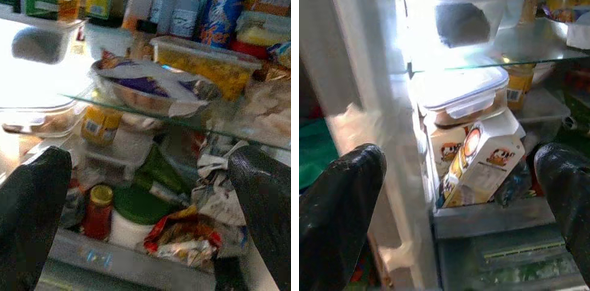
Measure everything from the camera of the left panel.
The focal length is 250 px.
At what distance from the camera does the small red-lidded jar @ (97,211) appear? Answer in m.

0.393m

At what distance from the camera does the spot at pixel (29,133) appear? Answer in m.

0.371m

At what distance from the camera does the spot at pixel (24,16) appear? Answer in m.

0.260m

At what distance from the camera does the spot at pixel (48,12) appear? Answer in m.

0.275m

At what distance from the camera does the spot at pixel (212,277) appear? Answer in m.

0.384m

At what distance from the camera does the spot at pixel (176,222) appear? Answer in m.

0.399m

